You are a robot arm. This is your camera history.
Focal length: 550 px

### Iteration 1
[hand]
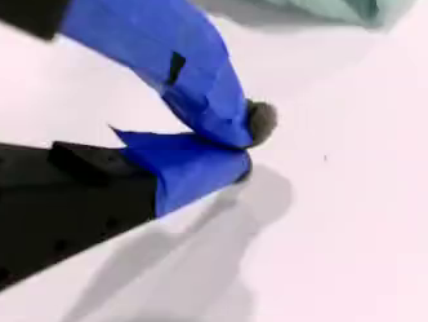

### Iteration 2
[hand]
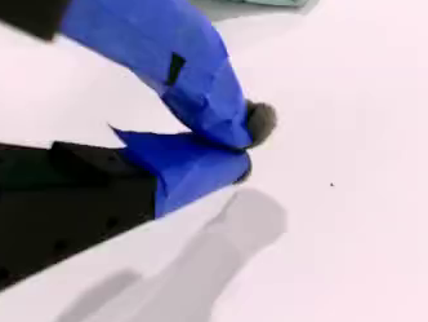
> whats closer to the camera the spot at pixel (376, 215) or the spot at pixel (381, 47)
spot at pixel (376, 215)
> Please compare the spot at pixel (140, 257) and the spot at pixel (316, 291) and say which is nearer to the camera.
spot at pixel (316, 291)
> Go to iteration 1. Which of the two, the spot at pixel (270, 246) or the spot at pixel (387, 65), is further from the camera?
spot at pixel (387, 65)
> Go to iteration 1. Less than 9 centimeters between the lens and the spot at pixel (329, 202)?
nope
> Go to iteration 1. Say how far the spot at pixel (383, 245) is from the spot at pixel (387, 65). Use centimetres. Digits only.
7.3
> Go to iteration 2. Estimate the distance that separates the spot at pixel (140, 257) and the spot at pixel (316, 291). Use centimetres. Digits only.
5.8
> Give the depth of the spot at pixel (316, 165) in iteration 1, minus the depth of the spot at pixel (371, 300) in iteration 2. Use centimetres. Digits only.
3.3
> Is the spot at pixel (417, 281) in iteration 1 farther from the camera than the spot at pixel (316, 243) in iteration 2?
nope
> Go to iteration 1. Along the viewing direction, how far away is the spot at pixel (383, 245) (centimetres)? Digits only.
13.6
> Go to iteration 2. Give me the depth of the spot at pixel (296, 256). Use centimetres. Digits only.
14.8
